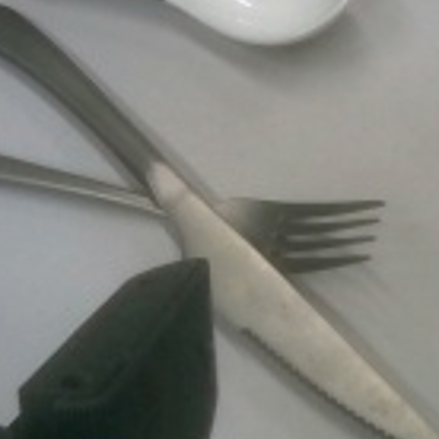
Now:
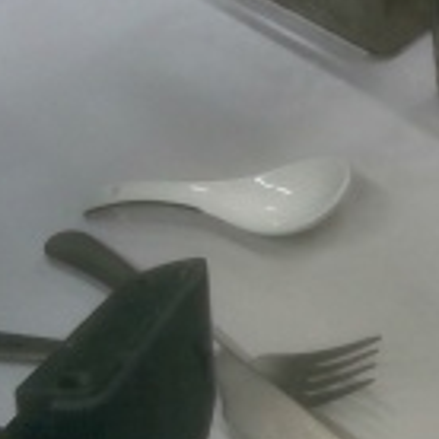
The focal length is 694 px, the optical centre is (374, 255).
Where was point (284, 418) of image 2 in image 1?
[257, 284]
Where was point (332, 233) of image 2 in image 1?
[328, 50]
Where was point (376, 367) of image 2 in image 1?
[375, 239]
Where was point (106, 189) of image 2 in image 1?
out of view
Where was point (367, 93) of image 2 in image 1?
out of view
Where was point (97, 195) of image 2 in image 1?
out of view
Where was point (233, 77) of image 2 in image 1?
out of view
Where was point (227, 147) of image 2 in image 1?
out of view
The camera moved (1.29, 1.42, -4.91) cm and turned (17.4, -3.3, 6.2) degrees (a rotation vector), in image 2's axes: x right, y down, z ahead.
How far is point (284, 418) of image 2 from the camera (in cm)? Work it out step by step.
Match in image 1: (257, 284)
Lens distortion: small
Corrected for the turn = (257, 284) rotated by (-17.4, 3.3, -6.2) degrees = (308, 515)
Shift in y = 515 - 418 = 97 px
Pixels from centre = 515 - 255 = 260 px
Depth = (focal length * move down - pixels from centre * move ahead) / shift = (694 * 1.42 - 260 * (-4.91)) / 97 = (985.48 - (-1276.6)) / 97 = 2262.08 / 97 = 23.3 cm
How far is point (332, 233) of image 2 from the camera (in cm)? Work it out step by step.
Match in image 1: (328, 50)
Lens distortion: small
Corrected for the turn = (328, 50) rotated by (-17.4, 3.3, -6.2) degrees = (360, 270)
Shift in y = 270 - 233 = 37 px
Pixels from centre = 270 - 255 = 15 px
Depth = (focal length * move down - pixels from centre * move ahead) / shift = (694 * 1.42 - 15 * (-4.91)) / 37 = (985.48 - (-73.65)) / 37 = 1059.13 / 37 = 28.6 cm
